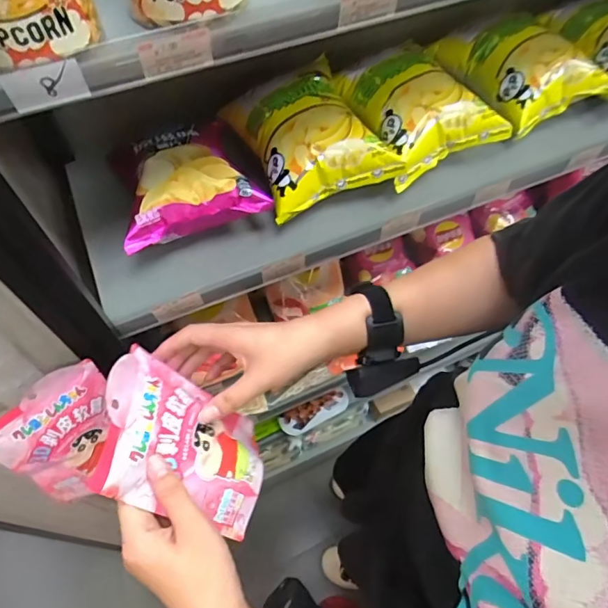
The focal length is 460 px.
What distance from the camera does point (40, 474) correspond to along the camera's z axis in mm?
505

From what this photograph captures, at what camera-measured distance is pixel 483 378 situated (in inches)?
13.48

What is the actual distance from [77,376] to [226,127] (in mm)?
383

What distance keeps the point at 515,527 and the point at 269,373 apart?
0.220 meters

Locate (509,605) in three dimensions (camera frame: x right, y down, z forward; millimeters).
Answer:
(123, 181, 275)

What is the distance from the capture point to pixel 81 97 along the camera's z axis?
14.02 inches

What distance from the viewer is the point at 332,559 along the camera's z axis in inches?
53.25

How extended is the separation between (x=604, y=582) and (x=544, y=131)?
2.076 ft

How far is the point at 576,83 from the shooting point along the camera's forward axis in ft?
2.127

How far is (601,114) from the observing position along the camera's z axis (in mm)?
703

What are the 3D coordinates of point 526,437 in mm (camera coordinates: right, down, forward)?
(144, 86, 298)

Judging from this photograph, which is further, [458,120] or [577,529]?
[458,120]

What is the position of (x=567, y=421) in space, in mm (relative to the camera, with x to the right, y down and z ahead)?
(156, 70, 273)

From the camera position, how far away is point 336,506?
1.434 m

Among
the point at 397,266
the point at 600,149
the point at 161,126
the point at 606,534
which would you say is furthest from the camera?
the point at 397,266

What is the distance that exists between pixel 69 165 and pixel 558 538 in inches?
28.02

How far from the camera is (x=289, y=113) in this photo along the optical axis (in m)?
0.575

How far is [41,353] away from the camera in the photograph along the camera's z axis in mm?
457

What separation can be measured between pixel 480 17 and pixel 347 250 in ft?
1.261

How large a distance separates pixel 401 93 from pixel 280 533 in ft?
4.045

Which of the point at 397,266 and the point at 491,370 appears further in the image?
the point at 397,266

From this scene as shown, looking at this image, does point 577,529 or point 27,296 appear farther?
point 27,296

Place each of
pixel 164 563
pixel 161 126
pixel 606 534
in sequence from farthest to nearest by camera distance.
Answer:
pixel 161 126 > pixel 164 563 > pixel 606 534
